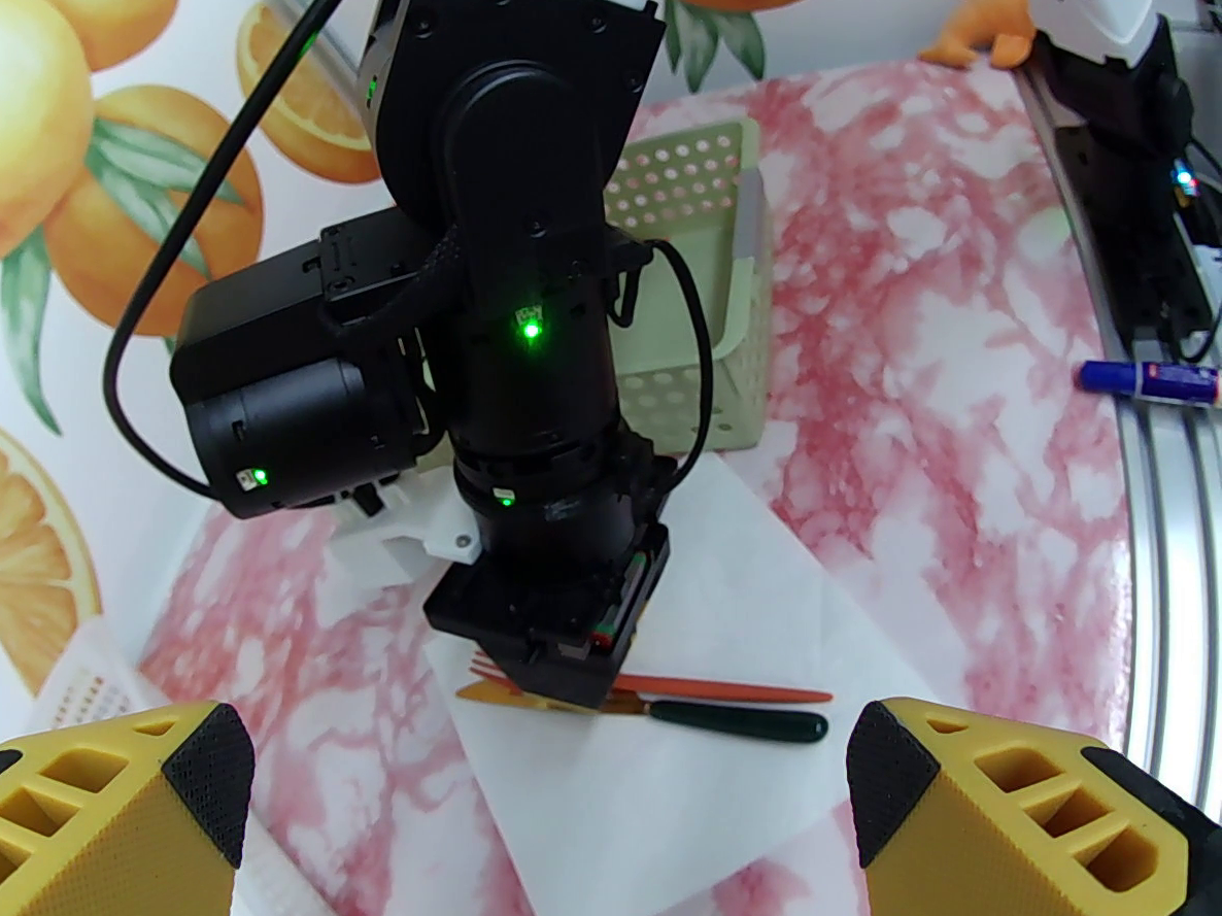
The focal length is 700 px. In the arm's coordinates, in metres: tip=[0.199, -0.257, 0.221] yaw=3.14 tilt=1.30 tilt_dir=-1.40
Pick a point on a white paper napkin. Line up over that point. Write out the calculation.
White paper napkin: pixel (619, 818)
Where the gripper would land: (789, 837)
Error right in the image ≈ -0.074 m
Error up in the image ≈ 0.025 m
Image right, in the arm's axes = (cos(yaw), sin(yaw)) = (cos(3.14), sin(3.14)) = (-1.000, 0.002)
Image up, in the arm's axes = (-sin(yaw), cos(yaw)) = (-0.002, -1.000)
Move = error right × image right + error up × image up = -0.074 × (-1.000, 0.002) + 0.025 × (-0.002, -1.000) = (0.074, -0.025) m
New position = tip + move = (0.199, -0.257) + (0.074, -0.025) = (0.273, -0.282) m
Distance to move = √(0.074² + (-0.025)²) = 0.078 m
Lined up before moving (within 0.02 m)? 0.078 ≥ 0.02, so no
